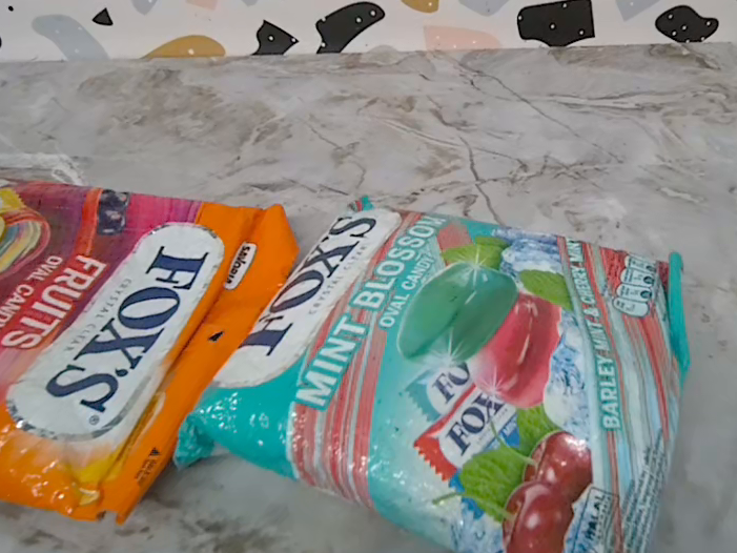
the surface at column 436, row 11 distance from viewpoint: 19.0 inches
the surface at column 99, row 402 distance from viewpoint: 9.5 inches
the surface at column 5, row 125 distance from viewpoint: 16.4 inches
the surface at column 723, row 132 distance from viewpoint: 14.5 inches
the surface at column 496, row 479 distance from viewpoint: 7.9 inches
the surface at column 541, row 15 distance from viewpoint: 18.9 inches
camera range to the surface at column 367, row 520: 9.0 inches
